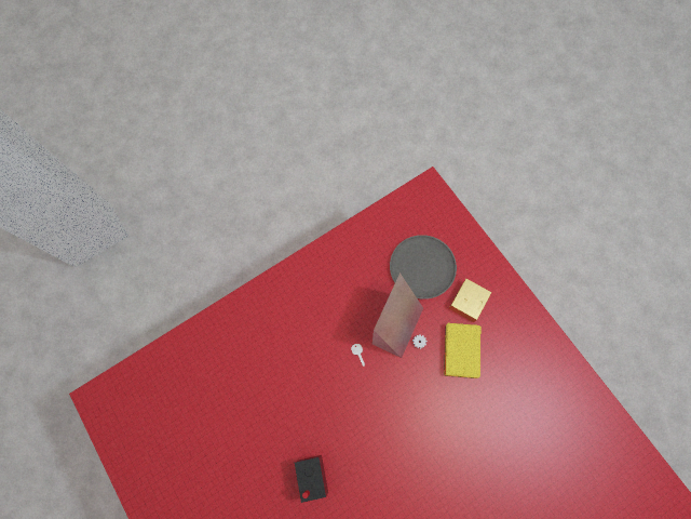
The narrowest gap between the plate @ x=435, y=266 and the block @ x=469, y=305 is 2.0 cm.
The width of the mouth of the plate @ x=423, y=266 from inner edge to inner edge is 14.1 cm.
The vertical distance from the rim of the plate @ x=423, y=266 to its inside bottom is 1.1 cm.
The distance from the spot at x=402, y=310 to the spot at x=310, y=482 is 36.8 cm.
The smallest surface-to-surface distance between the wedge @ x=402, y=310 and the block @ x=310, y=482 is 24.7 cm.
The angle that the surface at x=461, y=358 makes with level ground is 0°.
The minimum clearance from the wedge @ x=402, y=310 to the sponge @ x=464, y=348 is 5.8 cm.
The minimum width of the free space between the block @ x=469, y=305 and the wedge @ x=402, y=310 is 5.5 cm.
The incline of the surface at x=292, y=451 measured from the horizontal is 0°.
